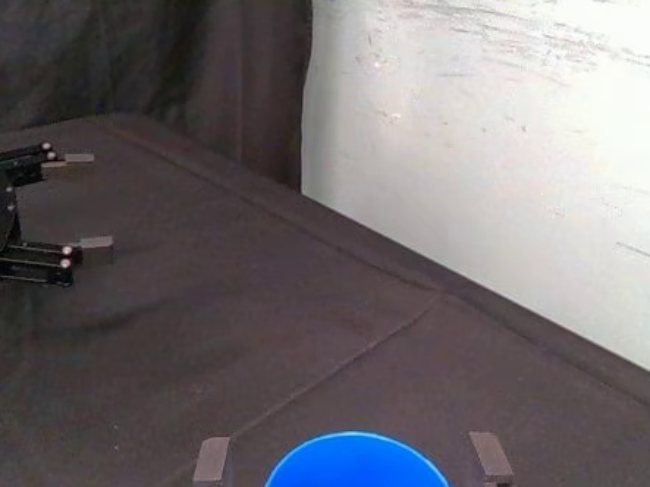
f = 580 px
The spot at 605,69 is one hundred twenty-nine millimetres above the tabletop.
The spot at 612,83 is one hundred seventeen millimetres above the tabletop.
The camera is two hundred sixty-seven millimetres above the tabletop.
